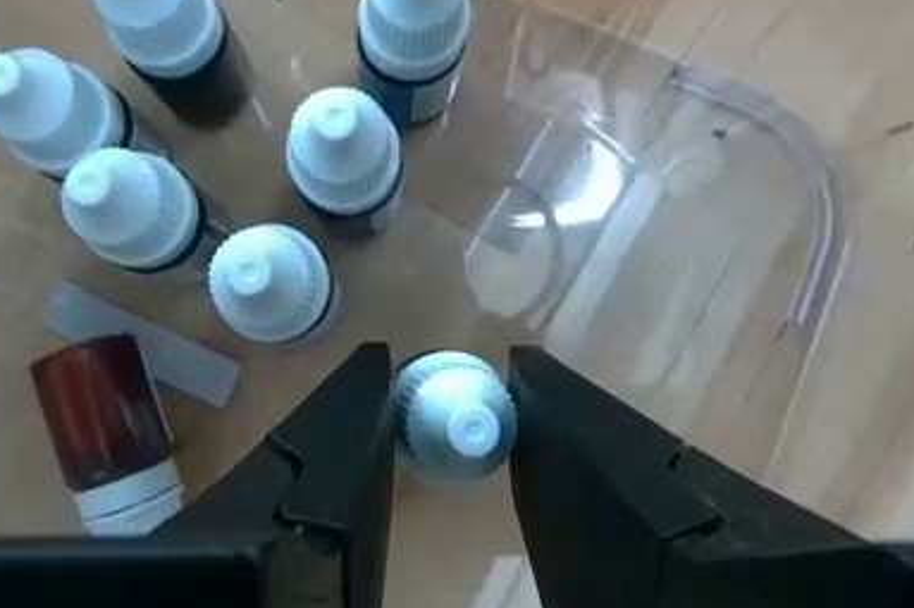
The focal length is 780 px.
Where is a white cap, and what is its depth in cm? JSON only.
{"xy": [156, 5], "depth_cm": 11.4}
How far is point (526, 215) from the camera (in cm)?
15.2
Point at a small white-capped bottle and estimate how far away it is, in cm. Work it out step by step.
Position in the image: (416, 3)
Edge pixels: (359, 32), (468, 32)
Apparent size = 468 - 359 = 109 px
True size ~ 1.7 cm
Depth = focal length * true size / apparent size = 780 * 1.7 / 109 = 12.2 cm
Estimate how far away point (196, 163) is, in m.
0.155
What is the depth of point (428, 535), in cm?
14.5
